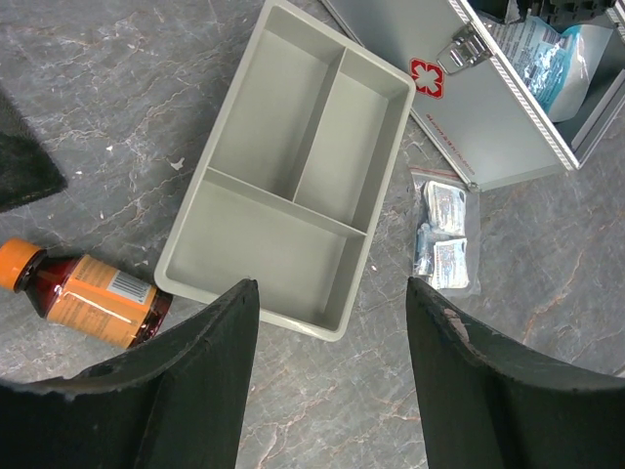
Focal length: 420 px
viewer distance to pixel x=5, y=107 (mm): 278
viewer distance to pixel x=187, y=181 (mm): 322
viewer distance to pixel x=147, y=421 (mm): 63
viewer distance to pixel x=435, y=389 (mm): 103
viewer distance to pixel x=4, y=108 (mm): 278
